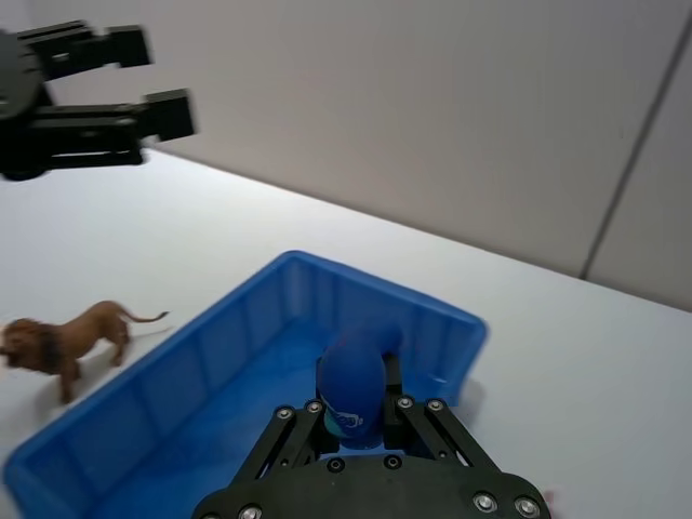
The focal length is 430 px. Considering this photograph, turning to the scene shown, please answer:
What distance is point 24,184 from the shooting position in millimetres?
592

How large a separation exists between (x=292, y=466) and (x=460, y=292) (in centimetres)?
34.8

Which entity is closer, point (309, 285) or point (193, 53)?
point (309, 285)

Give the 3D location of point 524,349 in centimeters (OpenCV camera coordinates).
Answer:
(16.1, 8.0, 37.7)

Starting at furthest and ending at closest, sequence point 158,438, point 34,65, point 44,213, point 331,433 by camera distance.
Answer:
point 44,213
point 158,438
point 34,65
point 331,433

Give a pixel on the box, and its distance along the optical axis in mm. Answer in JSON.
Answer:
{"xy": [216, 357], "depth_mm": 314}

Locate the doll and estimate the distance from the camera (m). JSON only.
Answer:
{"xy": [64, 342], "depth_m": 0.304}

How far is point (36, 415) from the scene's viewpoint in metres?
0.314

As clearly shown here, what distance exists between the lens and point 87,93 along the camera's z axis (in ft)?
2.525

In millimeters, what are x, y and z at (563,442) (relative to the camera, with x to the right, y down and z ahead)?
(158, 131, 302)

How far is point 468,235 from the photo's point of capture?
20.51 inches

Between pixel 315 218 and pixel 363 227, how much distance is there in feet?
0.212

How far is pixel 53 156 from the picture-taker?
0.540ft

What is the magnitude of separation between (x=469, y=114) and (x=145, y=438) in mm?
421

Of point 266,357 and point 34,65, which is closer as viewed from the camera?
point 34,65

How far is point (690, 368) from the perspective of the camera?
363mm

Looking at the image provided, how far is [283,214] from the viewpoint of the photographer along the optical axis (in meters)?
0.557

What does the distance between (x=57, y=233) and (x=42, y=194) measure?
11.0cm

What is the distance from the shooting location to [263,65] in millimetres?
558
